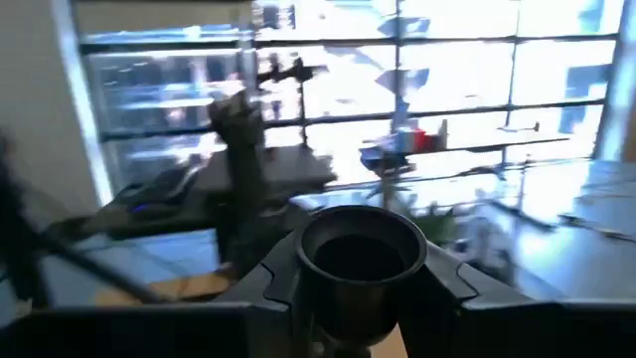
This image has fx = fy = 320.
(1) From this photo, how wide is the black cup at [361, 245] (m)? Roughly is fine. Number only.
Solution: 0.03
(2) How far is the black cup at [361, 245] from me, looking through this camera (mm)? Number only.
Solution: 98
